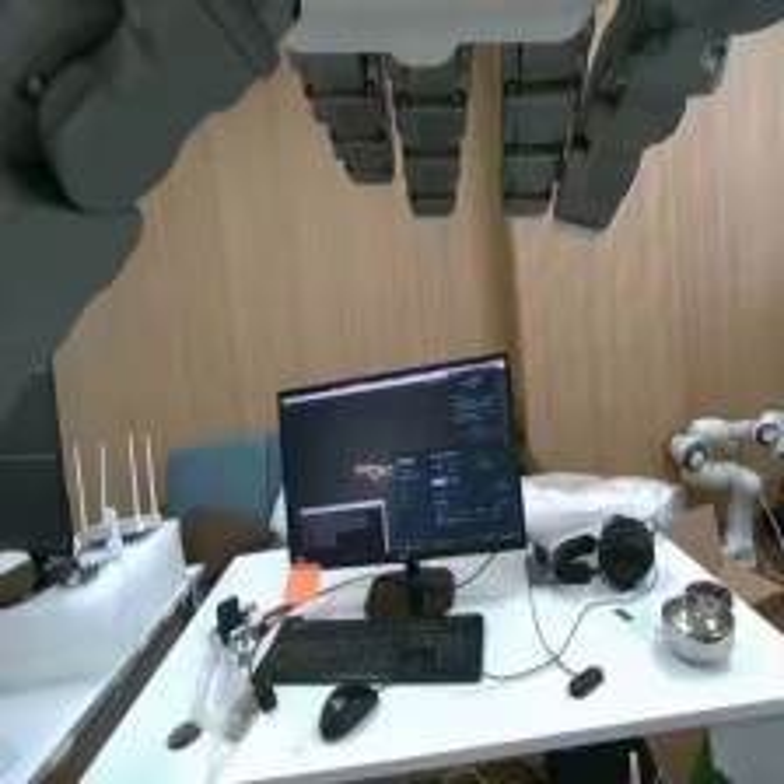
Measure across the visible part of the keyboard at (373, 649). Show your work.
Physical span ≈ 44.2 cm
Edges: (267, 651), (480, 647)
Span in pixels = √((480 − 267)² + (651 − 647)²) = 213 px
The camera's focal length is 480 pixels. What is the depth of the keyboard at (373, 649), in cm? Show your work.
Depth = focal length × physical span ÷ span in pixels = 480 × 44.2 ÷ 213 = 99.6 cm
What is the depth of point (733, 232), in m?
2.644
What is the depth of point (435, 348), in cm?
281.5
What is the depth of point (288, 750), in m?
0.775
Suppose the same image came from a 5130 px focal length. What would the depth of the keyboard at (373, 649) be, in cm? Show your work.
Depth = focal length × physical span ÷ span in pixels = 5130 × 44.2 ÷ 213 = 1064.5 cm
